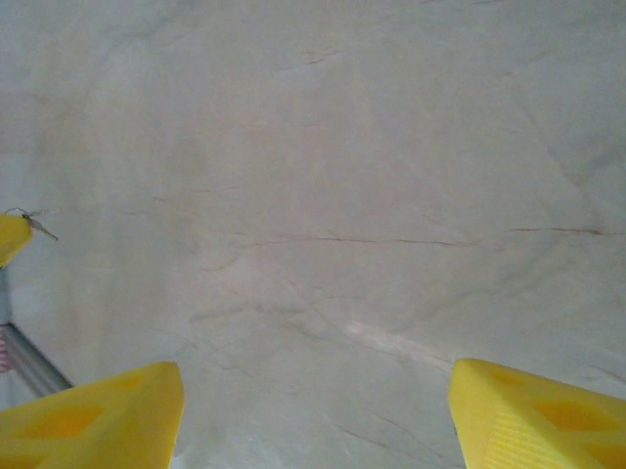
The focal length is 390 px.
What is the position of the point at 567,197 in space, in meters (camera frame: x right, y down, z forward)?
(0.083, -0.012, 0.122)

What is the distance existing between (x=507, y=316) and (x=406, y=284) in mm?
39

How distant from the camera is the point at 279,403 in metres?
0.223

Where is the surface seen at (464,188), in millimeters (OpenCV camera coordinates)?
(57, -18, 141)

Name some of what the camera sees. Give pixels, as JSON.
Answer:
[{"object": "key", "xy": [37, 227]}]

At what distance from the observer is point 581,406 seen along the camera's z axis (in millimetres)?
69

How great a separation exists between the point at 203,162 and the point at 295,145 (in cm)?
7.2

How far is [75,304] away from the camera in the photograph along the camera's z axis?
392 millimetres

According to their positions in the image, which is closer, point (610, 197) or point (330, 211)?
point (610, 197)

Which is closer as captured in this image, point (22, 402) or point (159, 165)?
point (159, 165)

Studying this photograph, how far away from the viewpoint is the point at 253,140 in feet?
0.660

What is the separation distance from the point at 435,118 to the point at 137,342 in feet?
0.961

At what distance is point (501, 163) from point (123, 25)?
258 mm

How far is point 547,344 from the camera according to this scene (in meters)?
0.132

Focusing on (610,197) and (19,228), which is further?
(19,228)

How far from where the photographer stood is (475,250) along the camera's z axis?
0.465 feet

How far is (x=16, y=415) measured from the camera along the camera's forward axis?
6.7 centimetres

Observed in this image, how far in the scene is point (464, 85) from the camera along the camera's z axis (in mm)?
135
